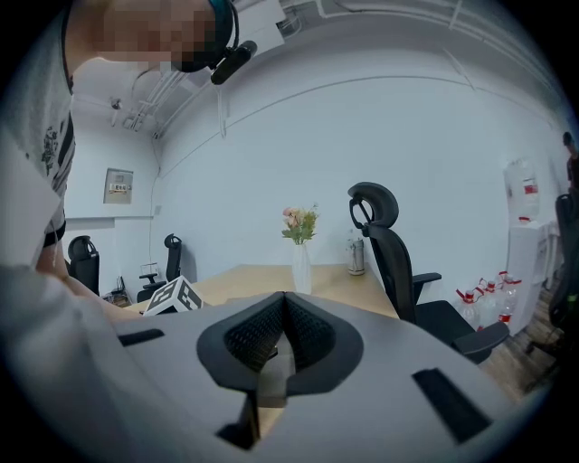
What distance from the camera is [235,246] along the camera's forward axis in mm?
1169

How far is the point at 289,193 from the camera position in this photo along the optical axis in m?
0.958

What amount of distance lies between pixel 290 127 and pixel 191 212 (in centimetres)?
139.8

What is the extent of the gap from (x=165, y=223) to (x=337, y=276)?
2487 mm

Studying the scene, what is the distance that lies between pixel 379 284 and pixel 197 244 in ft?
5.493

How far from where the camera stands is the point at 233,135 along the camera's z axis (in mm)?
1136

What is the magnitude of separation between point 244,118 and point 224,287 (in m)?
1.439

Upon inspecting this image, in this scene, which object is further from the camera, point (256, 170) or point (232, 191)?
point (232, 191)

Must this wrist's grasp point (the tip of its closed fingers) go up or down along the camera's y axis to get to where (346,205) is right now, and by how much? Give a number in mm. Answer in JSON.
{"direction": "up", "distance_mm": 190}

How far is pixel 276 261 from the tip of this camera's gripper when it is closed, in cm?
94.4

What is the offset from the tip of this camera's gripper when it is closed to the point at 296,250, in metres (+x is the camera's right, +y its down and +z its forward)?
(0.039, 0.034, 0.395)

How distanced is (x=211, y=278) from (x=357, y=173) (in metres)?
1.171

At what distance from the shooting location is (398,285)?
272 millimetres

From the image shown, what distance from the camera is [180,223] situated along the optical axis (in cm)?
153.1

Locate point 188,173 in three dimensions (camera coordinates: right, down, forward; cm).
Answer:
(-124.4, -68.4, 143.1)

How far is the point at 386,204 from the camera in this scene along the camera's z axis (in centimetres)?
34.5

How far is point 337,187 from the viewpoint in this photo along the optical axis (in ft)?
2.723

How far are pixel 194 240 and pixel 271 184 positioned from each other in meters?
1.136

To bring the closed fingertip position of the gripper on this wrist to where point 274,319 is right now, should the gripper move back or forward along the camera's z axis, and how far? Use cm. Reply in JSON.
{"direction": "back", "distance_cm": 2.0}

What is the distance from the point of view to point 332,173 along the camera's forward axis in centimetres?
83.7

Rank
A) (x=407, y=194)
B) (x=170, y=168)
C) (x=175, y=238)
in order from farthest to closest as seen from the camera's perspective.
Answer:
(x=170, y=168)
(x=175, y=238)
(x=407, y=194)

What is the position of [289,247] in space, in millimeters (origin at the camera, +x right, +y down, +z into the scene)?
(17, 143, 974)

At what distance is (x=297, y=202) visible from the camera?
36.98 inches

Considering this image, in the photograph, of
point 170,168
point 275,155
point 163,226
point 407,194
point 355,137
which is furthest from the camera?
point 163,226

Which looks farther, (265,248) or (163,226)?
(163,226)

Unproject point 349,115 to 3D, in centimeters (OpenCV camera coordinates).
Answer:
(43.8, -79.2, 75.3)

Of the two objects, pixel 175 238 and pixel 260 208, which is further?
pixel 175 238
